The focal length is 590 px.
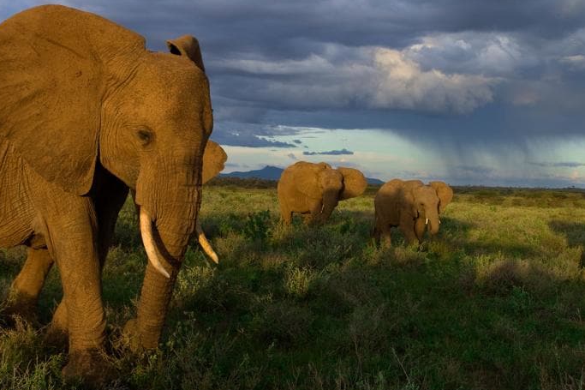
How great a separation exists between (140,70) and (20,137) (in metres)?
1.06

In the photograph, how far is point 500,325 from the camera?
7139mm

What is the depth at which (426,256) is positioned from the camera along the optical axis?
12.4m

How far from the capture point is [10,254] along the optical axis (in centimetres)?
1072

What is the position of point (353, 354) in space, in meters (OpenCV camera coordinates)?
(0.64, 1.64, 6.10)

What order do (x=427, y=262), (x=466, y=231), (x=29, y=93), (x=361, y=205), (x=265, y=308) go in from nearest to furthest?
1. (x=29, y=93)
2. (x=265, y=308)
3. (x=427, y=262)
4. (x=466, y=231)
5. (x=361, y=205)

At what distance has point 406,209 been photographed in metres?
15.0

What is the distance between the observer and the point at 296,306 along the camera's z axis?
7676 mm

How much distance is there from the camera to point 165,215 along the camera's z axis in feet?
14.6

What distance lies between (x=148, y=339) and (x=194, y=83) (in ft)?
7.20

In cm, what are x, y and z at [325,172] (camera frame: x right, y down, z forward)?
(112, -72, 1895)

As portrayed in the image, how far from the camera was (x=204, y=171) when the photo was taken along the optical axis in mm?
5359

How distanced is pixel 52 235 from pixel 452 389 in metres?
3.65

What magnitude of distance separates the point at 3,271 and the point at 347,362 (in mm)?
6668

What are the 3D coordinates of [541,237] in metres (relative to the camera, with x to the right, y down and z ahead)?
(7.79, 1.36, 17.59)

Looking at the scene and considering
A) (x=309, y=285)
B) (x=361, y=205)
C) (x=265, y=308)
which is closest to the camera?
(x=265, y=308)

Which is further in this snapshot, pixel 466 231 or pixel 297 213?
pixel 297 213

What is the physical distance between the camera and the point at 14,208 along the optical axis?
5.70m

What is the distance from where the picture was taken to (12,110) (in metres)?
4.79

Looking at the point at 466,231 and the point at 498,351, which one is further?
the point at 466,231

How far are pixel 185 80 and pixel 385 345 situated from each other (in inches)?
142

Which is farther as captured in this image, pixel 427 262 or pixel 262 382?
pixel 427 262

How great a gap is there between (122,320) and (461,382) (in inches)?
144
